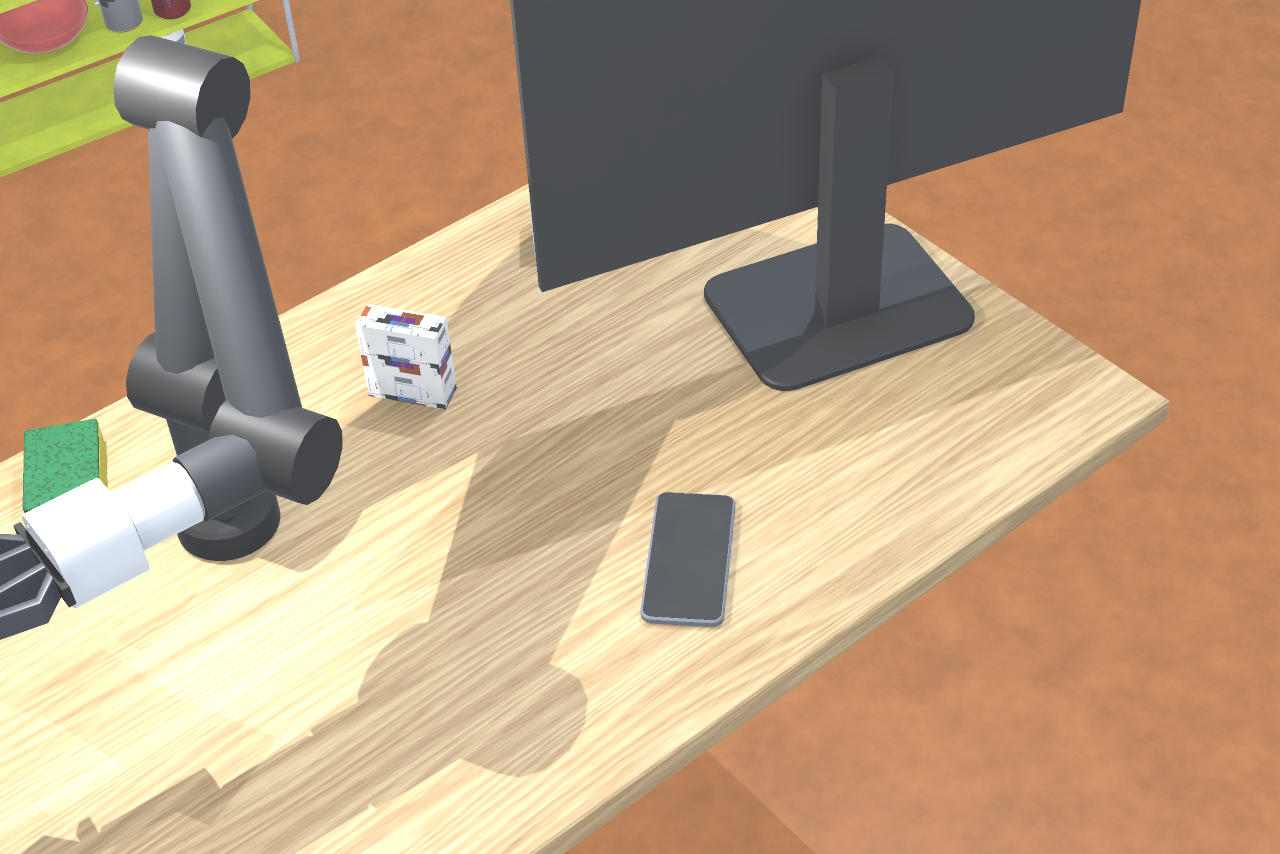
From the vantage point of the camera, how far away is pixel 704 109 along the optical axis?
5.361 ft

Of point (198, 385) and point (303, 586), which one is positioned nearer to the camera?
point (198, 385)

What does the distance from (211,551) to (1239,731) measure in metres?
1.433

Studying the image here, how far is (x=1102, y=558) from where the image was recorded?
2.712 m

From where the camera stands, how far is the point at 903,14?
1654 millimetres

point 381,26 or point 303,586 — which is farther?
point 381,26

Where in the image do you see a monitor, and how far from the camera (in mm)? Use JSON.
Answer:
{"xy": [791, 136], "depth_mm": 1694}

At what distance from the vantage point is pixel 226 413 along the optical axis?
4.702 feet

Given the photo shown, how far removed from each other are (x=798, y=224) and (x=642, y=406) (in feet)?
0.971

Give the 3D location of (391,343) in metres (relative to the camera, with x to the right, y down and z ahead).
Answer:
(-0.221, -0.074, 1.748)

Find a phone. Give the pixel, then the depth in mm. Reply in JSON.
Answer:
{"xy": [688, 560], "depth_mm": 1642}

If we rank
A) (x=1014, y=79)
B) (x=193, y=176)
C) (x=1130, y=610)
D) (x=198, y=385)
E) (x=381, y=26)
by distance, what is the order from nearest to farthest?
(x=193, y=176) → (x=198, y=385) → (x=1014, y=79) → (x=1130, y=610) → (x=381, y=26)

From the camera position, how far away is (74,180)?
3.404 metres

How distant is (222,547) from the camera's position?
1.656 metres

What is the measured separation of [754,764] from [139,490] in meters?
1.269

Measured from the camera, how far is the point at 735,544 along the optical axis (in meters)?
1.663

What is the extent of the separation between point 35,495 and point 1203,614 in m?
1.602

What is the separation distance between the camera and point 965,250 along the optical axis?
318.0cm

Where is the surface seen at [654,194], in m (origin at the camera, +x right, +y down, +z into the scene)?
(0.012, -0.198, 1.674)
